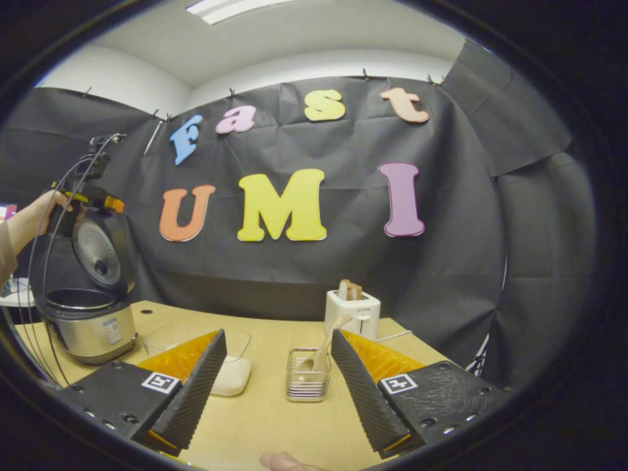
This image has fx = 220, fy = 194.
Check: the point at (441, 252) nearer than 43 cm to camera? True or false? False
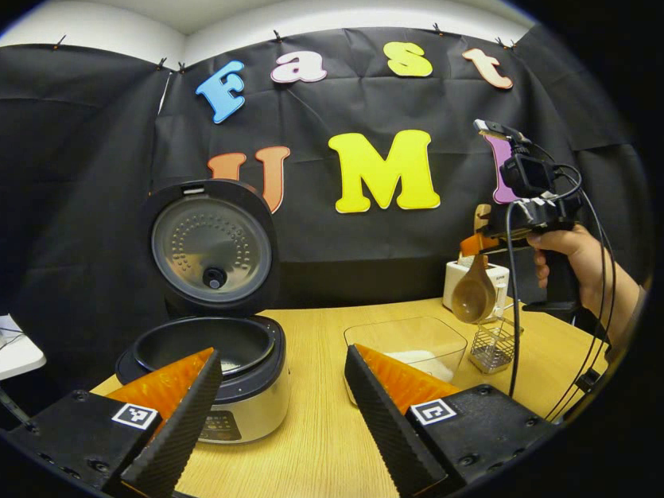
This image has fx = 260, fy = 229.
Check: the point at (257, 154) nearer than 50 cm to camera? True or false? False
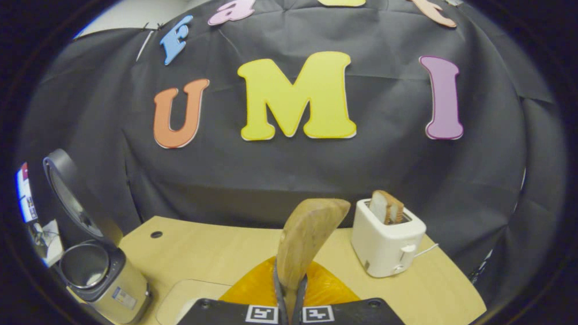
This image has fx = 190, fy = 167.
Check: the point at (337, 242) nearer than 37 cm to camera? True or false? False
